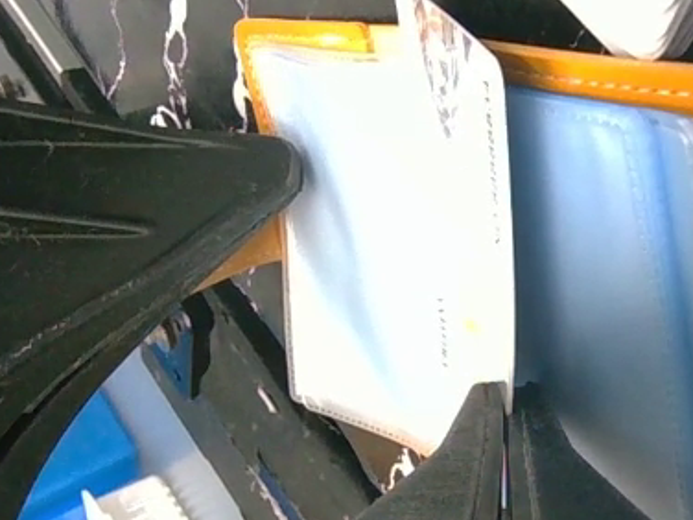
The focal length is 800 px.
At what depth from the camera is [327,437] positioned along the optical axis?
28.2 cm

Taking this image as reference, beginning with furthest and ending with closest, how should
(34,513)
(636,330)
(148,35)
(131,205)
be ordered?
(34,513), (148,35), (131,205), (636,330)

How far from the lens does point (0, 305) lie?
17.6cm

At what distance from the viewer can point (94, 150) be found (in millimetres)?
189

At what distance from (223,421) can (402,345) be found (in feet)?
0.613

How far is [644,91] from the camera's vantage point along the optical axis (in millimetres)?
97

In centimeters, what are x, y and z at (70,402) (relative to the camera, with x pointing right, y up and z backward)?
(-6.0, -3.2, -19.3)

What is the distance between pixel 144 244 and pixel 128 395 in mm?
340

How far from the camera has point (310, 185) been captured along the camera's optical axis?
0.192 m

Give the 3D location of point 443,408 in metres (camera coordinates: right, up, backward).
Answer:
(0.022, -0.033, -0.179)

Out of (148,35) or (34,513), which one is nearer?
(148,35)

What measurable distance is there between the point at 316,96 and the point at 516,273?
0.233ft

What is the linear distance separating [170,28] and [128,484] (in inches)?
14.60

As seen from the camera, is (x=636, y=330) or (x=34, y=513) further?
(x=34, y=513)

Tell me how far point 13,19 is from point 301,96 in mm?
252

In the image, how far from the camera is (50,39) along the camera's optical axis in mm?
354

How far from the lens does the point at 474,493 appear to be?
0.089 m

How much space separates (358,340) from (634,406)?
0.094 m

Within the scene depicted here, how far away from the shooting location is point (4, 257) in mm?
180

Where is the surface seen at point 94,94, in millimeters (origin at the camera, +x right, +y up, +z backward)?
(-93, 62, -334)

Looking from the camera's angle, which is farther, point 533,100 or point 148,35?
point 148,35

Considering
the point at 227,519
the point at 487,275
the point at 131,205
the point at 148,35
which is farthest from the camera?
the point at 227,519

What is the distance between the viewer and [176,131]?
0.189 meters
